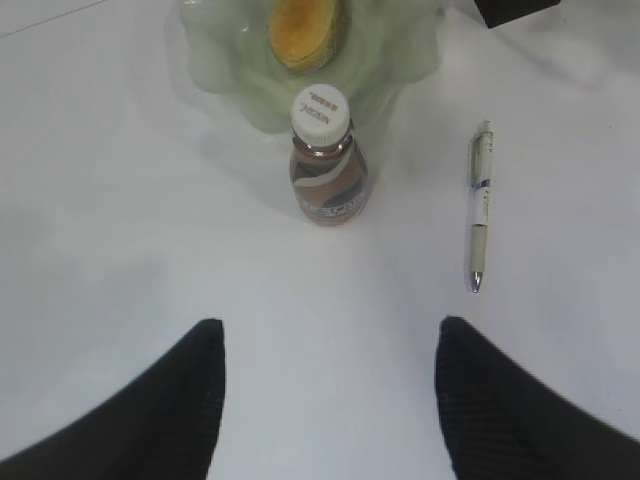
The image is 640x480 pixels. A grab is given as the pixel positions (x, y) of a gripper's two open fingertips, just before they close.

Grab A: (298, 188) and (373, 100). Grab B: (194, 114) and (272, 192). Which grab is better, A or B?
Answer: A

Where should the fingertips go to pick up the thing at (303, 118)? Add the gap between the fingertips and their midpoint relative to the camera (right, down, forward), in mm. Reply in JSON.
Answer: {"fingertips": [[276, 153], [369, 141]], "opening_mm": 56, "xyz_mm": [1, -45, 292]}

